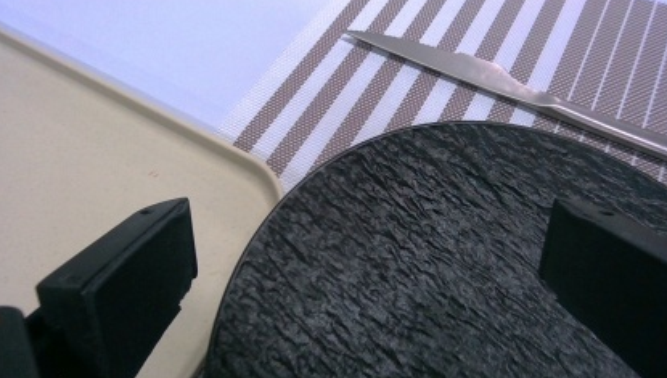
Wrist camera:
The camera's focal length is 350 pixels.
- the knife at (491,81) z distance from camera: 19.7 cm
- range offset the tray at (90,156) behind the textured black plate at (412,261): 4.8 cm
- the striped placemat at (380,74) z-depth: 20.6 cm
- 3D dist the tray at (90,156) to the striped placemat at (380,74): 17.1 cm
